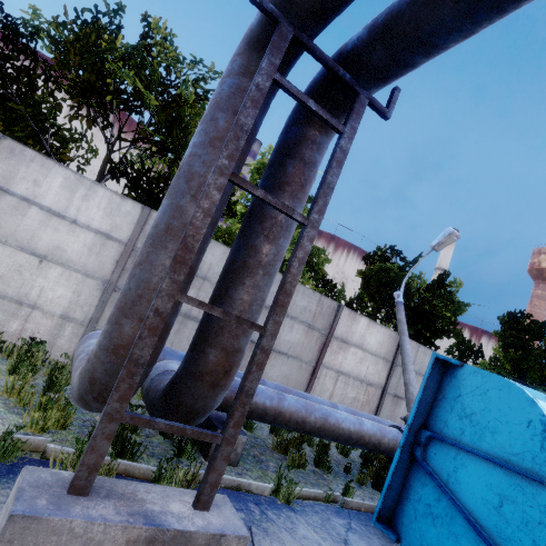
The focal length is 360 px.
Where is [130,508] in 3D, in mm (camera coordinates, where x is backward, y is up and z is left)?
(-2637, -1756, 1061)

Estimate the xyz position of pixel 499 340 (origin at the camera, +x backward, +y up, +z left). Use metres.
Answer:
(-21.42, -4.07, -13.62)

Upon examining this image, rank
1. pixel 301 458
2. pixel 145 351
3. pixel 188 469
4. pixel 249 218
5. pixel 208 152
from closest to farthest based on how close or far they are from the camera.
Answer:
pixel 145 351 < pixel 208 152 < pixel 249 218 < pixel 188 469 < pixel 301 458

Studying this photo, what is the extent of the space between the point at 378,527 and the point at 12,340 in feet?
23.7

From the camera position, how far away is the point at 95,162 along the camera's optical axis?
65123 millimetres

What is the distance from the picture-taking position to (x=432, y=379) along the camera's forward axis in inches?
224

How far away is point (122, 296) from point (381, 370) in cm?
980

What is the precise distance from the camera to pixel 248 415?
19.2ft

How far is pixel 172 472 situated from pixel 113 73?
993 cm

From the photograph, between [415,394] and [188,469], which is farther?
[415,394]

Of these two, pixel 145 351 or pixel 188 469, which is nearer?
pixel 145 351

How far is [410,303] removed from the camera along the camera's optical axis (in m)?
17.0

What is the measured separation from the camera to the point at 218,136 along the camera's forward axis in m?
3.47

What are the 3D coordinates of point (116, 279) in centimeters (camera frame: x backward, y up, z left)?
(-756, -14, 334)

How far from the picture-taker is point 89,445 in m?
2.57

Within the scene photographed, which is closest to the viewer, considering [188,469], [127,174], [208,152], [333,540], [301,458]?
[208,152]

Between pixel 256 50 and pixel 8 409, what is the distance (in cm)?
530

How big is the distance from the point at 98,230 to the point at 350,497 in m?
7.07

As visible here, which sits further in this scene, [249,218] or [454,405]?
[454,405]

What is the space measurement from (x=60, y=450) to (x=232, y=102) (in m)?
3.95

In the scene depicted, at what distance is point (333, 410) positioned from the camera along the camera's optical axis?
6.85 m

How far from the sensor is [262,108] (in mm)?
3730

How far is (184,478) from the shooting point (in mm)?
4296
